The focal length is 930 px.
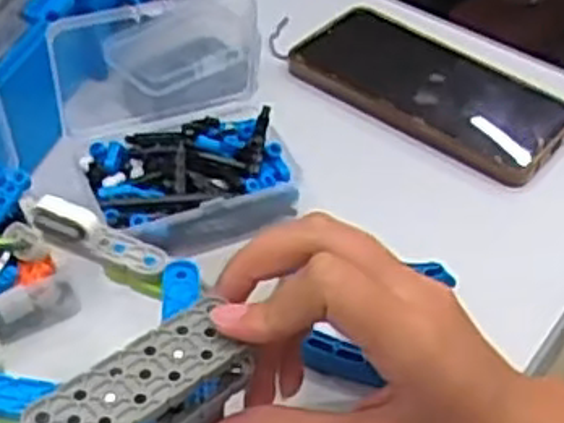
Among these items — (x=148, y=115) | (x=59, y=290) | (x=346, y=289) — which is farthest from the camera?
(x=148, y=115)

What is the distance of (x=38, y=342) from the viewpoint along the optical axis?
40.4cm

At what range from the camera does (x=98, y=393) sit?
0.973ft

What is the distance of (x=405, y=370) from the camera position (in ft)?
0.974

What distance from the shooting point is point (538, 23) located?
144.8 centimetres

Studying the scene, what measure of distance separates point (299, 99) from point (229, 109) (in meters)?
0.056

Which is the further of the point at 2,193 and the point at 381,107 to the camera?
the point at 381,107

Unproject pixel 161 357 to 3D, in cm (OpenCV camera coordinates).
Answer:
(-3.8, 4.7, 30.7)

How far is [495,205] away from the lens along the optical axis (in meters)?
0.478

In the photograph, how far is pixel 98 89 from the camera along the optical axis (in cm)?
52.2

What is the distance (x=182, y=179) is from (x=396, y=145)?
4.76 inches

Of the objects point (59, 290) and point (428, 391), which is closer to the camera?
point (428, 391)

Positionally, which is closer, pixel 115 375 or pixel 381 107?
pixel 115 375

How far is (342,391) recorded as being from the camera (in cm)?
38.4

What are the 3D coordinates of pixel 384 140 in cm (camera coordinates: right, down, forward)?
(5.5, -3.8, 49.7)

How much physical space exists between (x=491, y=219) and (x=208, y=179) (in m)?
0.151

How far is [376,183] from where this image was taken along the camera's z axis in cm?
49.8

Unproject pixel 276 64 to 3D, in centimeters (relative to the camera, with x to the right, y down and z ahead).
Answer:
(-0.3, -8.4, 54.1)

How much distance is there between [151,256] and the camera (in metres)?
0.343

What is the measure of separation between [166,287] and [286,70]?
229mm

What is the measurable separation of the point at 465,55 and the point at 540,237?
0.118 meters

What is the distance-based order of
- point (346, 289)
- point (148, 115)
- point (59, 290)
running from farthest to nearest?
1. point (148, 115)
2. point (59, 290)
3. point (346, 289)

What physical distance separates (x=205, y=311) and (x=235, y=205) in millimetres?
115
